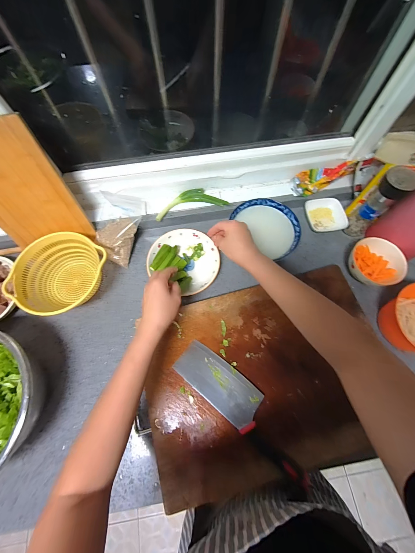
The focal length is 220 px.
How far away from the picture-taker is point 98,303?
0.543 meters

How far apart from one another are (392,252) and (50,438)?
832 millimetres

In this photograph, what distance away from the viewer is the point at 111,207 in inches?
22.25

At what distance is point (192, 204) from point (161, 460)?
0.553 m

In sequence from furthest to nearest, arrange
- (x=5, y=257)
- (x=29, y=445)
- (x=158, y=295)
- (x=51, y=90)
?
(x=51, y=90), (x=5, y=257), (x=29, y=445), (x=158, y=295)

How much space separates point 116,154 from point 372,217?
668 millimetres

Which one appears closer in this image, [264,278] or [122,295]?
[264,278]

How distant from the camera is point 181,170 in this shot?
0.545 metres

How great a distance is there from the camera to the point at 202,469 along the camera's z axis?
413 mm

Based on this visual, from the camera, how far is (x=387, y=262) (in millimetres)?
521

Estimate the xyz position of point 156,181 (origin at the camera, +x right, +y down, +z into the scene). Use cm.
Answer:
(-12.8, -23.9, 55.7)

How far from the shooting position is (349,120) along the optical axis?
0.561m

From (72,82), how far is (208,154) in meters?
0.605

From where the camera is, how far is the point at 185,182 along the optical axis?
0.568 meters

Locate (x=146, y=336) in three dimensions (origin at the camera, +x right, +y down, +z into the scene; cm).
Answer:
(-9.4, 9.3, 35.0)

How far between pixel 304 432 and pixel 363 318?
10.46 inches

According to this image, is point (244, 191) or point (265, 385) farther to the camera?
point (244, 191)

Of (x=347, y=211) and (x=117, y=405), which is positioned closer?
(x=117, y=405)

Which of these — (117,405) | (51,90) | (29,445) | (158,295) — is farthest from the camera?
(51,90)

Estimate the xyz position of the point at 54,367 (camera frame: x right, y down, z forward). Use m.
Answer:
(-0.340, 0.201, 0.503)

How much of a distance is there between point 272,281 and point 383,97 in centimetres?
45.7

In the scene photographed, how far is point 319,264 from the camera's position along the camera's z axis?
0.579 meters

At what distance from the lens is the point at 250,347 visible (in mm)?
481
